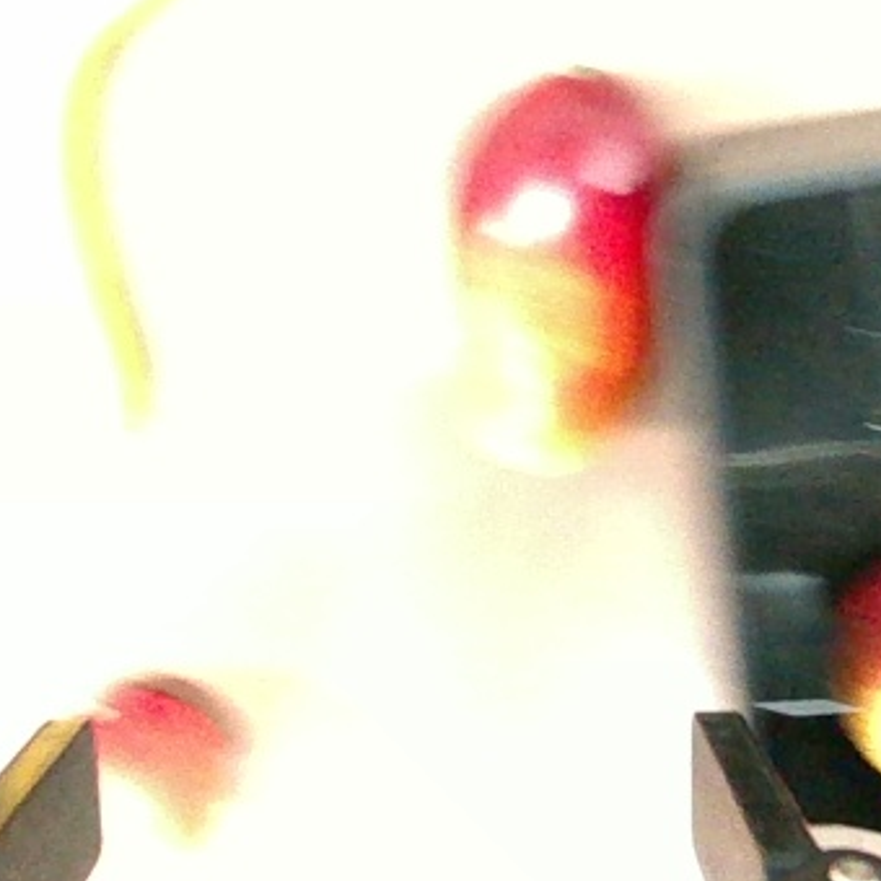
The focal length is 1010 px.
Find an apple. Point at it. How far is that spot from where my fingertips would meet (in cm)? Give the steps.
Where the fingertips would meet: at (401, 738), depth ~ 16.4 cm
Apple: at (563, 167), depth ~ 25.9 cm
Forward = object depth - fingertip depth = 25.9 - 16.4 = 9.5 cm
Right of the fingertips ~ 3.6 cm
Down from the fingertips ~ -11.2 cm
Straight-line distance = sqrt(forward**2 + right**2 + down**2) = sqrt(9.5**2 + 3.6**2 + (-11.2)**2) = 15.1 cm
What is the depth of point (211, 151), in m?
0.321
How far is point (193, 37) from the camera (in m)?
0.308
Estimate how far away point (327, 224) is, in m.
0.326
